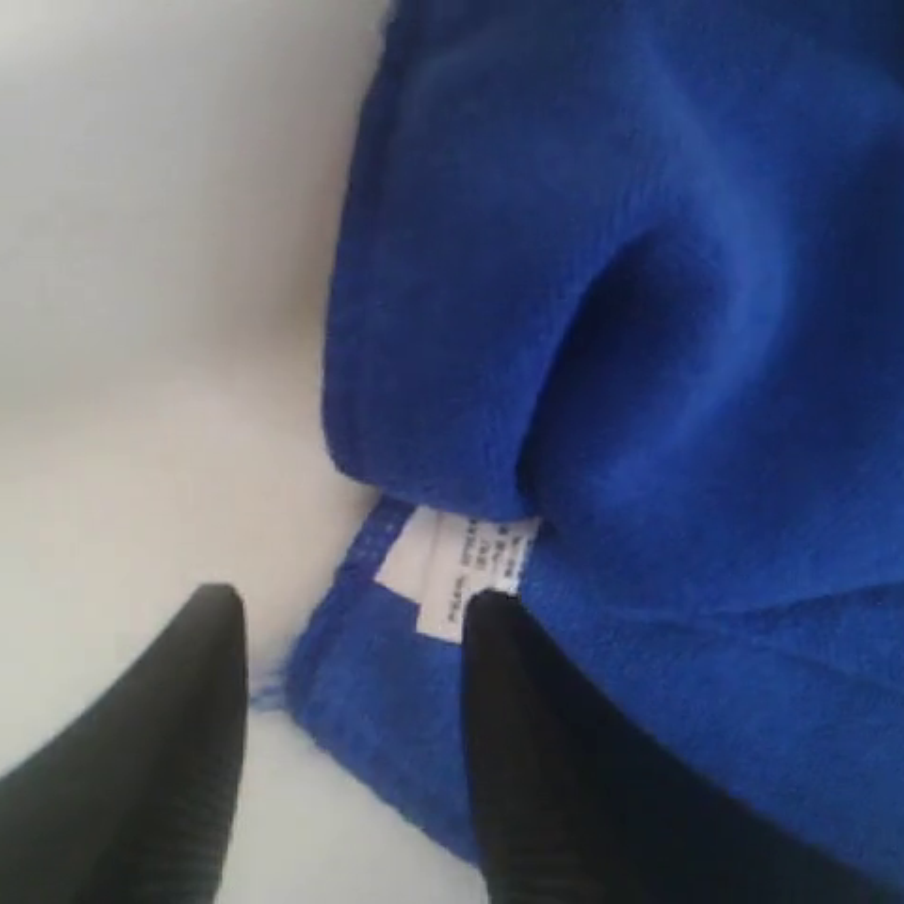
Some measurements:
From the camera's perspective, does the cloth at pixel 646,283 sit right or left of the hand?
right
If we want the gripper closer to the white tag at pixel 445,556, do we nudge it right or left?
right
The cloth at pixel 646,283 won't move. To reach it, does the white tag go up or down in the image?
up
Does a 1.1cm forward stroke of the gripper carry the fingertips past the white tag? Write 1 for yes and 0 for no.
0
